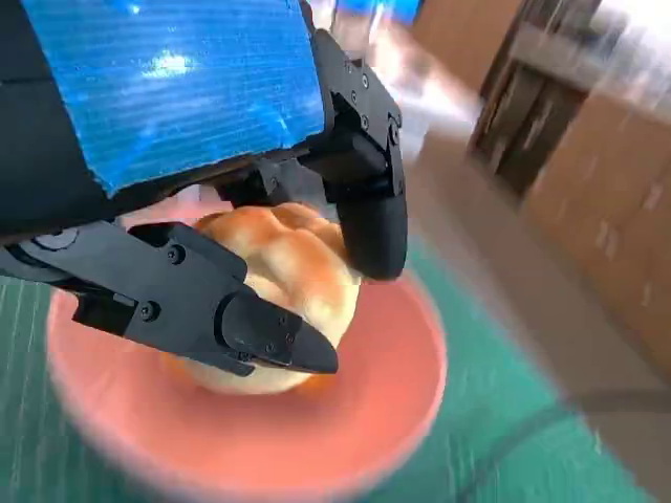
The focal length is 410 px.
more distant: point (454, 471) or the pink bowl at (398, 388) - point (454, 471)
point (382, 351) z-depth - 25.0 cm
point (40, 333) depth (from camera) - 26.1 cm
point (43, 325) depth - 26.6 cm
